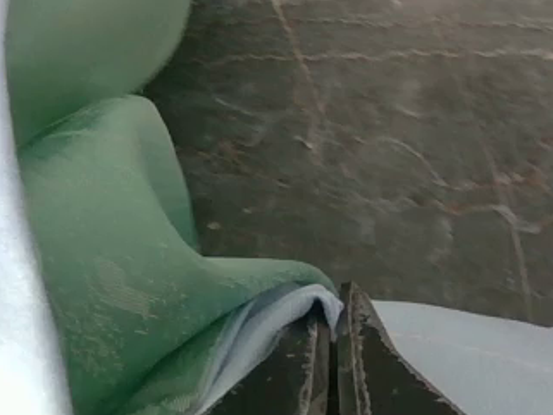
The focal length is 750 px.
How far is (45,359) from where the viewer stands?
0.149 metres

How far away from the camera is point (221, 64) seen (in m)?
0.226

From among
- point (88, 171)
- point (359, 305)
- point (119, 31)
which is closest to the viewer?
point (359, 305)

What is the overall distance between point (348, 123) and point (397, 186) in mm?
23

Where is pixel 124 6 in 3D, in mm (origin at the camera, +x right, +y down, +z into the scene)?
(-40, -55, 207)

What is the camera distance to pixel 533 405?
0.172m

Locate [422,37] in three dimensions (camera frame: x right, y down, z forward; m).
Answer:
(0.040, -0.046, 0.200)

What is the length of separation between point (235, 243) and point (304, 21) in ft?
0.221

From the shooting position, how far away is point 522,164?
0.186m

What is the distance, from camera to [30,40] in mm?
191

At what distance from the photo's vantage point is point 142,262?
17.3 centimetres

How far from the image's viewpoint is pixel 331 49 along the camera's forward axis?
211 mm

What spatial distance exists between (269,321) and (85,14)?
9.5cm

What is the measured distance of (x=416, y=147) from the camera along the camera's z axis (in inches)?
7.81

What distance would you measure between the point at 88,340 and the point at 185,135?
0.083 metres

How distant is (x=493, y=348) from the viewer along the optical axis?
0.594 feet

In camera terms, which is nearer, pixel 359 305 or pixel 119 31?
pixel 359 305

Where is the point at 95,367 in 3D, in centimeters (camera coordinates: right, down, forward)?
(-3.9, 3.5, 16.5)

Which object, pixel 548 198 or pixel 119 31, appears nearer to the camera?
pixel 548 198

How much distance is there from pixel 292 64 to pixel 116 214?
7.2cm

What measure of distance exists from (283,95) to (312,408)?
14.2 centimetres

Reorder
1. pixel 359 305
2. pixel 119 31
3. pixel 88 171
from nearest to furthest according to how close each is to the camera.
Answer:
pixel 359 305, pixel 88 171, pixel 119 31
